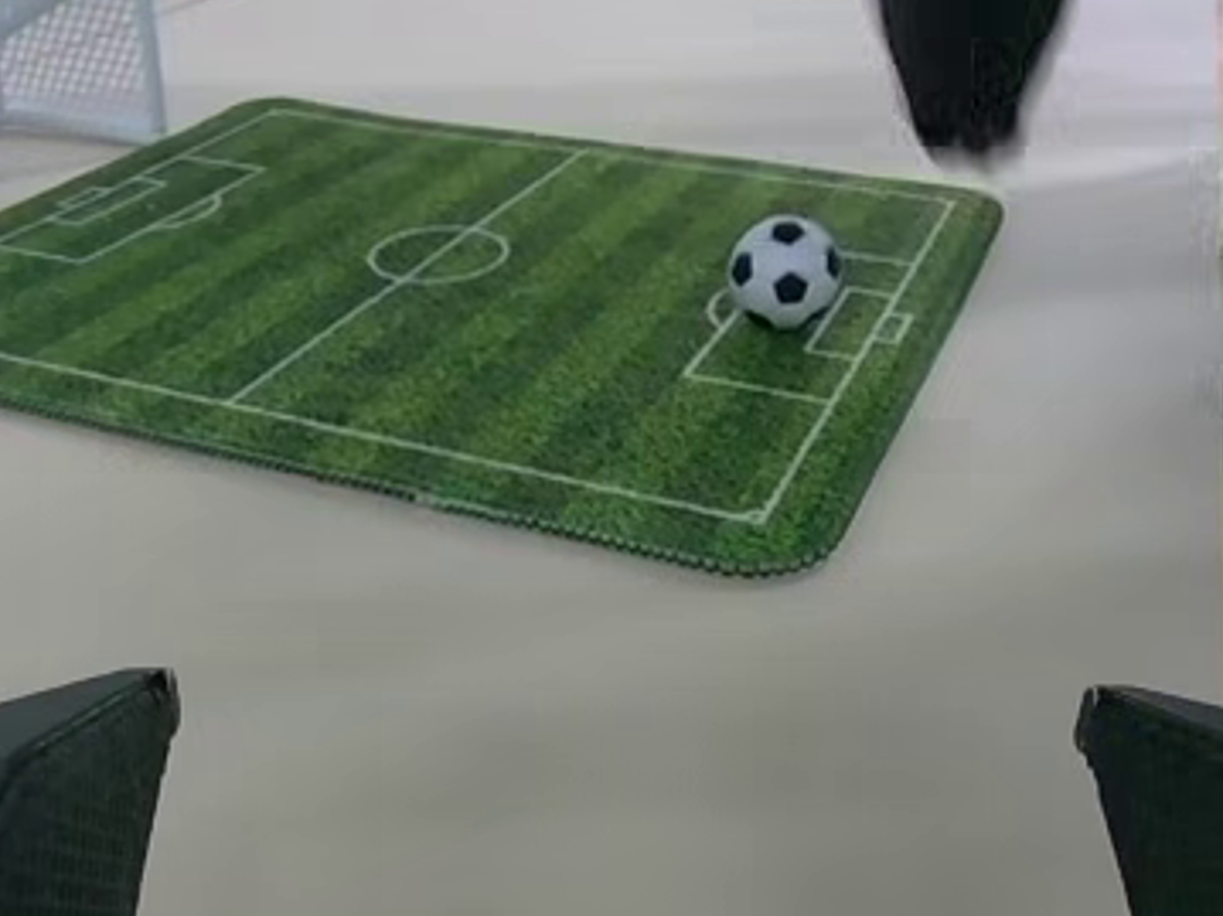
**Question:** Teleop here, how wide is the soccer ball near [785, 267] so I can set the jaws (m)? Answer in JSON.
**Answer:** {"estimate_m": 0.022}

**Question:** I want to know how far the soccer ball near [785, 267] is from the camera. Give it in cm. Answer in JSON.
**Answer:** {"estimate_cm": 27.6}

